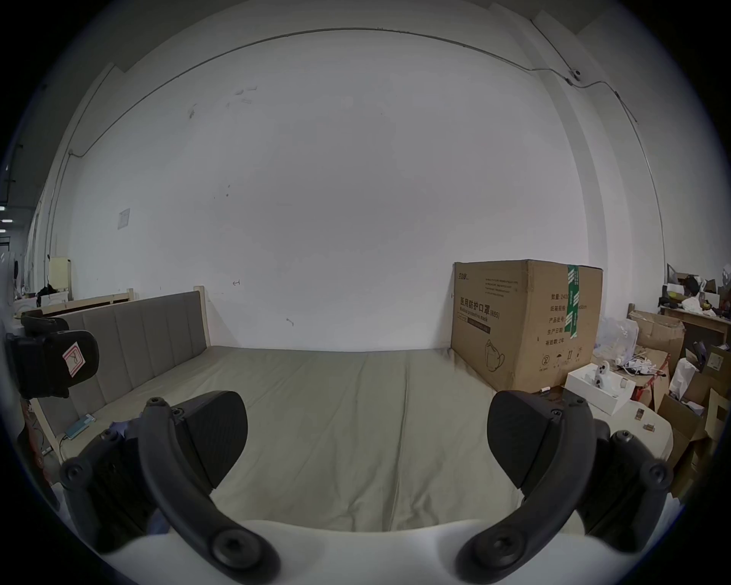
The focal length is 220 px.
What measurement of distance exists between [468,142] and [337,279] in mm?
1196

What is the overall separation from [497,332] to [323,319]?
0.858 meters

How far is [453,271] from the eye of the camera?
1161 mm

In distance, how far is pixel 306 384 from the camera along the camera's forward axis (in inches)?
30.84

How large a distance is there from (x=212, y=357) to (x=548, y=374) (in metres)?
1.583

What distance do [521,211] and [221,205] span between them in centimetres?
190.8

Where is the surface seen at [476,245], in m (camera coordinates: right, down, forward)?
(0.648, -0.277, 1.141)

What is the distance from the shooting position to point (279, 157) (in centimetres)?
106.1

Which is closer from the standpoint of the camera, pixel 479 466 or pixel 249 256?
pixel 479 466

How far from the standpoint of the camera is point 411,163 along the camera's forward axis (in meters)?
1.084

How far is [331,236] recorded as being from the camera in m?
1.124

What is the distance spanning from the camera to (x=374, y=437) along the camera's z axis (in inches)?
19.74

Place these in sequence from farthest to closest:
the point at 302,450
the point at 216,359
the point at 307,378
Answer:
the point at 216,359, the point at 307,378, the point at 302,450

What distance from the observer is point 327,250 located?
3.710 ft

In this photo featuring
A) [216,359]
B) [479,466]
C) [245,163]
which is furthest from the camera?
[245,163]

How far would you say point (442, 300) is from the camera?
3.866 ft

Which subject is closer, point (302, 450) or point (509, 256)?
point (302, 450)

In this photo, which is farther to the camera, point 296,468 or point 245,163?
point 245,163

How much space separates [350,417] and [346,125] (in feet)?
4.806

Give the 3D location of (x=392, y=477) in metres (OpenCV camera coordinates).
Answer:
(0.059, 0.404, 0.359)

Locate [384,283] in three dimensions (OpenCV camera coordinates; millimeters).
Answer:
(105, -50, 1159)

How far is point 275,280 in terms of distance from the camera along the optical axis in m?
1.137

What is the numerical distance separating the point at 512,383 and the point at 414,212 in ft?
3.118
